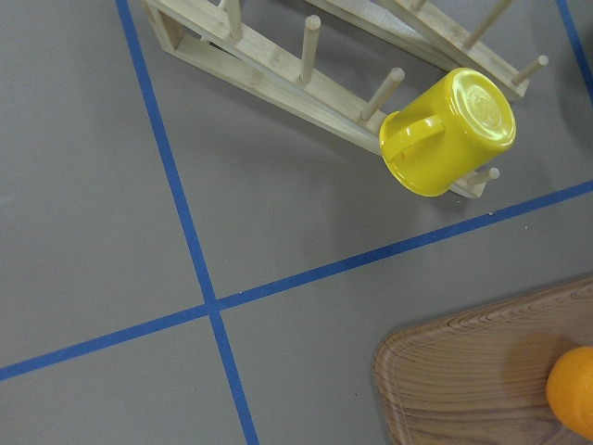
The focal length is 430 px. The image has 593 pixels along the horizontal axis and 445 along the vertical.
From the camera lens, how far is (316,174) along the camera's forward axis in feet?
1.26

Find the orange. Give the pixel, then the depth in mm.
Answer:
[574,389], 331 mm

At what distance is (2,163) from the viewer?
36.6 cm

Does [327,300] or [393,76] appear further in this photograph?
[327,300]

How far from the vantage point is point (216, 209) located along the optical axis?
14.80 inches

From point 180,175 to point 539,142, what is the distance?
0.33 metres

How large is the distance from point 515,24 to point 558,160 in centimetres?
13.6

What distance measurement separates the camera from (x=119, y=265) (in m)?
0.37

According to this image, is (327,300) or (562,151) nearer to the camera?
(327,300)

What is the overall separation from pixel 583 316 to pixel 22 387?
484mm

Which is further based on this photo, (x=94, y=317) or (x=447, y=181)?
(x=94, y=317)

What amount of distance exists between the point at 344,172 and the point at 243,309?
0.15 metres

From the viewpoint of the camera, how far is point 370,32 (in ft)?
1.30

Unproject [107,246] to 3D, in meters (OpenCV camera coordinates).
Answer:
(-0.161, 0.019, 0.367)

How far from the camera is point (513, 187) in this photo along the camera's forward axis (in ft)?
1.30

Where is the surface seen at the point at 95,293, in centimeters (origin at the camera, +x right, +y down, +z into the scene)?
(-17.0, 5.8, 36.4)

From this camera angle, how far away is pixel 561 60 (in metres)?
0.41

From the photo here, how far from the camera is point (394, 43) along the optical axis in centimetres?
39.4
